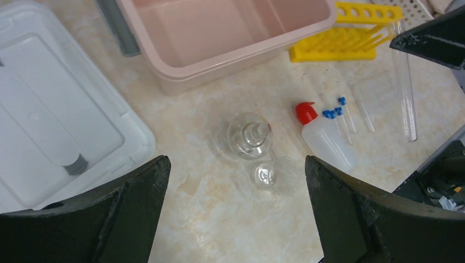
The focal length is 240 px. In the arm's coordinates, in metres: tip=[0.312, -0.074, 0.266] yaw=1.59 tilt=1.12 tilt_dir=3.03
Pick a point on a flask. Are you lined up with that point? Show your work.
Flask: at (249, 135)
Spot straight below the gripper: (196, 177)
Offset right in the picture ≈ 0.071 m
Offset up in the picture ≈ 0.061 m
Picture right, in the arm's axes = (cos(yaw), sin(yaw)) = (cos(1.59), sin(1.59)) = (-0.019, 1.000)
Picture up, in the arm's axes = (-sin(yaw), cos(yaw)) = (-1.000, -0.019)
Move = offset right * picture right + offset up * picture up = 0.071 * (-0.019, 1.000) + 0.061 * (-1.000, -0.019) = (-0.062, 0.070) m
Goal = tip + move = (0.312, -0.074) + (-0.062, 0.070) = (0.250, -0.004) m
Length of the move = sqrt((-0.062)^2 + 0.070^2) = 0.094 m
Lined up (within 0.02 m)? 0.094 >= 0.02, so no
